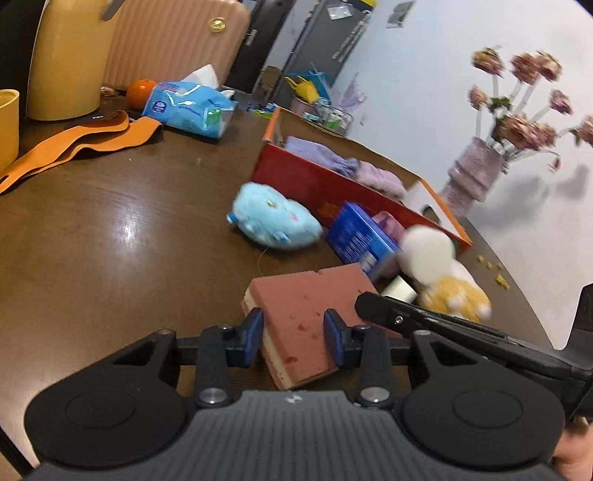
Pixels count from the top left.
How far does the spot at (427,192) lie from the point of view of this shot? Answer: Approximately 48.7 cm.
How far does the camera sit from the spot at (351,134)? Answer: Approximately 193.2 cm.
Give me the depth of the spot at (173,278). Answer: Approximately 19.0 cm.
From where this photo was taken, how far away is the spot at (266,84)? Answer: Approximately 353.0 cm.
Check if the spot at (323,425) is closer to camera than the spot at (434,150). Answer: Yes.
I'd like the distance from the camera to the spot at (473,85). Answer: Approximately 89.1 cm.
